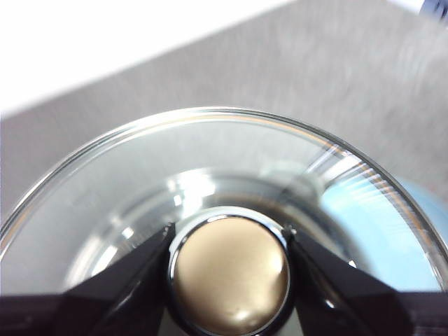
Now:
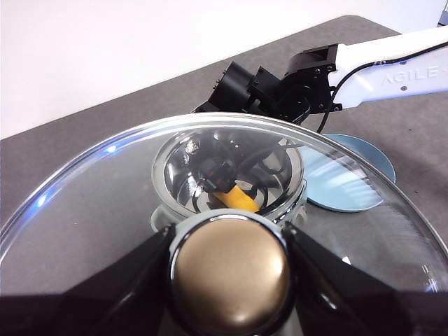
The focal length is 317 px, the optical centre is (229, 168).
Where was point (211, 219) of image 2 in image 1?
moved
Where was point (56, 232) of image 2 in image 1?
out of view
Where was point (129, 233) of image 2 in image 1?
out of view
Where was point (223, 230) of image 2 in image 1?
moved
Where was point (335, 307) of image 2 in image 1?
on the gripper
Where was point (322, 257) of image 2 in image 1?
on the gripper
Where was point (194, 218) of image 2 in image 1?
moved
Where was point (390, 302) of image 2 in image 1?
on the gripper
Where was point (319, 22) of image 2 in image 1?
out of view
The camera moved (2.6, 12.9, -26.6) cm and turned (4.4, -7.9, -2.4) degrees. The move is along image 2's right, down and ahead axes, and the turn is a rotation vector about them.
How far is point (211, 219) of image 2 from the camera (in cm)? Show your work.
In image 1: it moved, so can't triangulate
Estimated depth ≈ 11.0 cm
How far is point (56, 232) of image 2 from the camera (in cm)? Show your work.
In image 1: out of view, so can't triangulate
Estimated depth ≈ 16.5 cm
